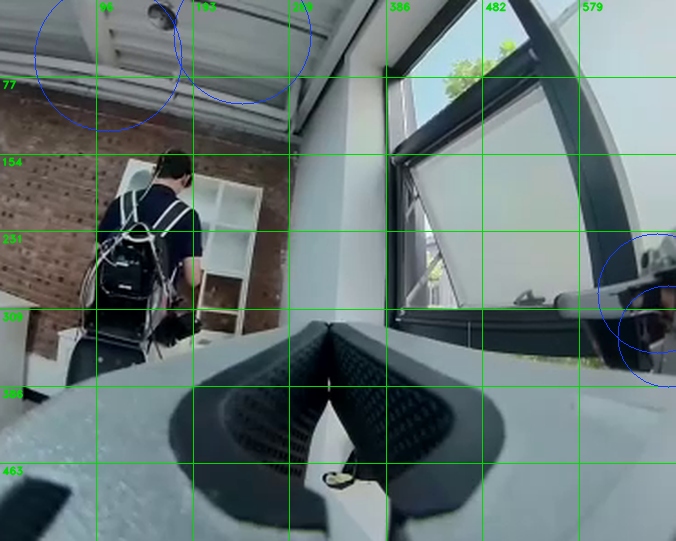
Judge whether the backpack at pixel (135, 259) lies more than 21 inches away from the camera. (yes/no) yes
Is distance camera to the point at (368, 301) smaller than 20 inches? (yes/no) no
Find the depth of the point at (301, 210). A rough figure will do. 77 inches
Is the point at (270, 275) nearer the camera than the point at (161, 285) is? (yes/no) no
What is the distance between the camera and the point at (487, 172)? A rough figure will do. 39 inches
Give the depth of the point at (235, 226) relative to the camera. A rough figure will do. 72 inches
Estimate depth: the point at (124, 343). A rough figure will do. 36 inches
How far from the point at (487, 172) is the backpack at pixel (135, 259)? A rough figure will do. 57 inches
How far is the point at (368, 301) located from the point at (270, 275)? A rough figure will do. 46 inches
